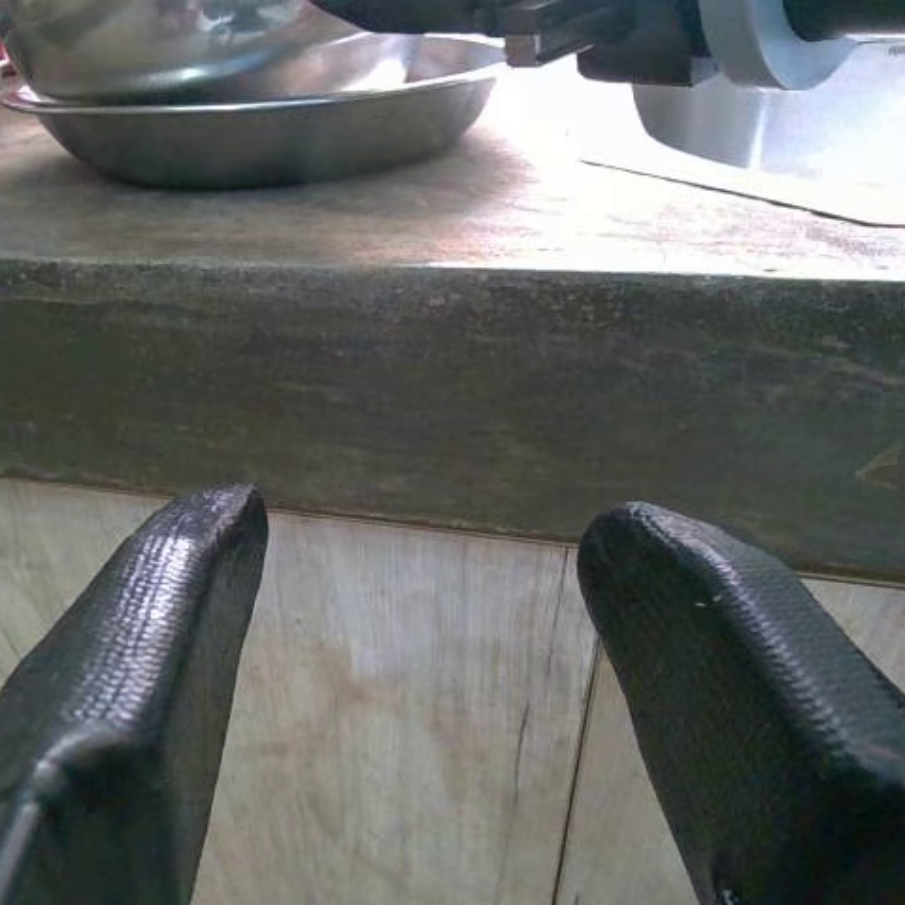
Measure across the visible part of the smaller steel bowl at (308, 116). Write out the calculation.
True span ~ 14.1 cm
Edges: (65, 147), (490, 94)
Span in the image = sqrt((490 - 65)**2 + (147 - 94)**2) = 428 px
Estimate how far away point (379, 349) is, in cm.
19.0
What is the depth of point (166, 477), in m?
0.23
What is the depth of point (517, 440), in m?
0.20
